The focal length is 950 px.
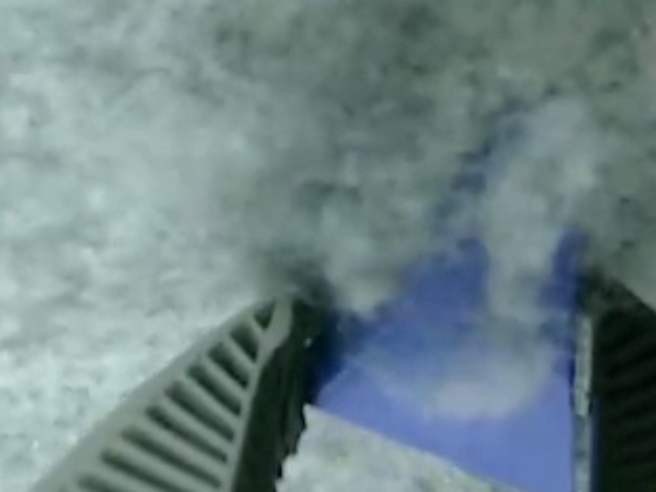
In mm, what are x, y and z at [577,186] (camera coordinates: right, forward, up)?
(26, 97, 6)

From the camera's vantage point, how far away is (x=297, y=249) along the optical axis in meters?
0.11

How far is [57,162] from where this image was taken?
4.05 inches

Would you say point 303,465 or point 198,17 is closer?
point 198,17

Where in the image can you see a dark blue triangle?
(457, 387)

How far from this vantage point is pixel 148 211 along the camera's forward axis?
0.11m

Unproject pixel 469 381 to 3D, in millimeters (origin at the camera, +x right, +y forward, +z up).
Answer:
(18, 120, -17)

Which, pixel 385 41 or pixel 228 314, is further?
pixel 228 314

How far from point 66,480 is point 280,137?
0.129 feet

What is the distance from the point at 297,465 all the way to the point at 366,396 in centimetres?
1.6

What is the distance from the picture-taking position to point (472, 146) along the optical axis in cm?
9.6

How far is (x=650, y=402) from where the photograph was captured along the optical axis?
10.1 cm

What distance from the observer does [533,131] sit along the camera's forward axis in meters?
0.09

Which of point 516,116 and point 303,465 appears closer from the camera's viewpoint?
point 516,116

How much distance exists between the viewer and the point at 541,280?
0.352 feet

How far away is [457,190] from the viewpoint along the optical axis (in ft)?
0.33

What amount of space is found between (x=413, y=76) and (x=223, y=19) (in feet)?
0.06

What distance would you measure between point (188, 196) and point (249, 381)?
0.070ft
